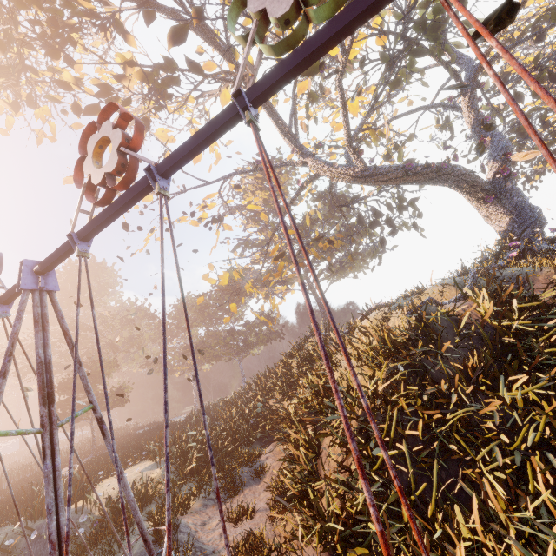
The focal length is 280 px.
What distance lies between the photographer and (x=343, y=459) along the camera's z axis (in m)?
7.16

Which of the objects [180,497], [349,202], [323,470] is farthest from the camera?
[349,202]

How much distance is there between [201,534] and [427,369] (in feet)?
27.2

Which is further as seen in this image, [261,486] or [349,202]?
[349,202]

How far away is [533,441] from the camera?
4.93 m

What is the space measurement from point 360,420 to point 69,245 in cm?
704

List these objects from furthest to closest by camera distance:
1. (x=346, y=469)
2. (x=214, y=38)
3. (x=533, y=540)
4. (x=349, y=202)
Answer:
1. (x=349, y=202)
2. (x=214, y=38)
3. (x=346, y=469)
4. (x=533, y=540)

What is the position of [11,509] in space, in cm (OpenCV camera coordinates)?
(-1244, 1082, 1299)

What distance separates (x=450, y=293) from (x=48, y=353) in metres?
11.7

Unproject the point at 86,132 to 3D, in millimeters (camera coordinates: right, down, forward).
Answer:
(-2387, -1814, 3465)

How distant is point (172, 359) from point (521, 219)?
1893 inches

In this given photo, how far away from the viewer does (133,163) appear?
2955mm

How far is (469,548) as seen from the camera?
4.25 metres

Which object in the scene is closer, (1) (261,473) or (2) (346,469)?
(2) (346,469)

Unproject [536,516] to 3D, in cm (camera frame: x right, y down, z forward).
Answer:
(401, 370, 432)

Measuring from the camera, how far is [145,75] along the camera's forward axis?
40.9ft

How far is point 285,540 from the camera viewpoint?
7121 millimetres

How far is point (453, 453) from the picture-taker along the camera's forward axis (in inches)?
234

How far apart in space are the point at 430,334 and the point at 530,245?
9.77 metres

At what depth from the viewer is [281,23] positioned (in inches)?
87.4

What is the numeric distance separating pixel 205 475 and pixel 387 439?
355 inches

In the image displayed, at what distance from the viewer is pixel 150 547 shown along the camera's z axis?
3.54 m
